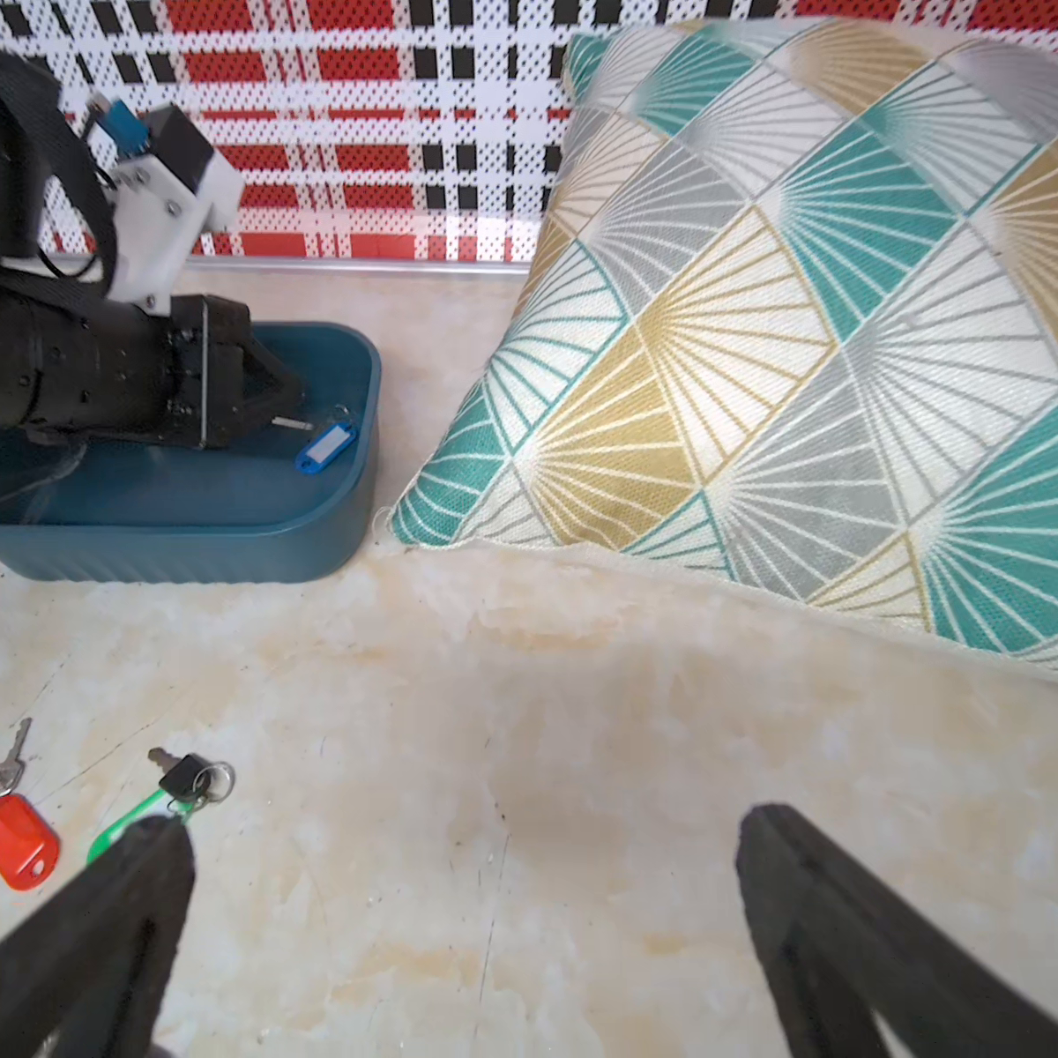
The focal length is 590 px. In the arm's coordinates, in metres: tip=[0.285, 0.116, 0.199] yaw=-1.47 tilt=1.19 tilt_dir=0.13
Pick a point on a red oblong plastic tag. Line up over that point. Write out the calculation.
Red oblong plastic tag: at (21, 843)
Where the gripper would land: (485, 992)
Gap right in the picture: about -0.212 m
Gap up in the picture: about 0.049 m
Picture right, in the arm's axes = (cos(yaw), sin(yaw)) = (cos(-1.47), sin(-1.47)) = (0.101, -0.995)
Picture up, in the arm's axes = (-sin(yaw), cos(yaw)) = (0.995, 0.101)
Move = gap right * picture right + gap up * picture up = -0.212 * (0.101, -0.995) + 0.049 * (0.995, 0.101) = (0.027, 0.216) m
Target = tip + move = (0.285, 0.116) + (0.027, 0.216) = (0.312, 0.332) m
Distance to move = sqrt(0.027^2 + 0.216^2) = 0.218 m
Already lined up (within 0.02 m)? 0.218 >= 0.02, so no
